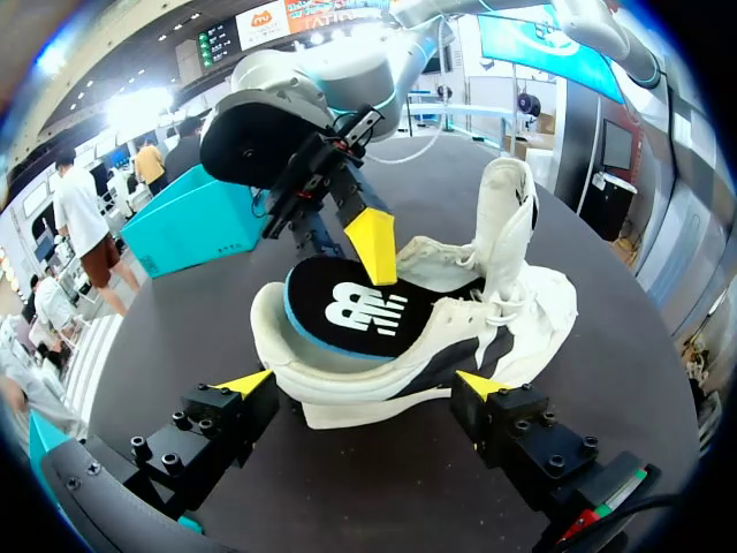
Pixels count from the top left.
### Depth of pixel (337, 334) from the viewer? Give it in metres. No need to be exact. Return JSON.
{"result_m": 0.11}

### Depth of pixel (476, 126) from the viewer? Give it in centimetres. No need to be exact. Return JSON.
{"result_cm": 359}

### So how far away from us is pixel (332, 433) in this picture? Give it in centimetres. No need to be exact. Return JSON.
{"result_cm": 17}

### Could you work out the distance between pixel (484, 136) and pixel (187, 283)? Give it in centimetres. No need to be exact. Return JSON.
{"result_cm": 479}

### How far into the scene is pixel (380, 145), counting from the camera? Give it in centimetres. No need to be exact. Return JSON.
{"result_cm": 76}

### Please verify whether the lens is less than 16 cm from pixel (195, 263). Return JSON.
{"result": false}

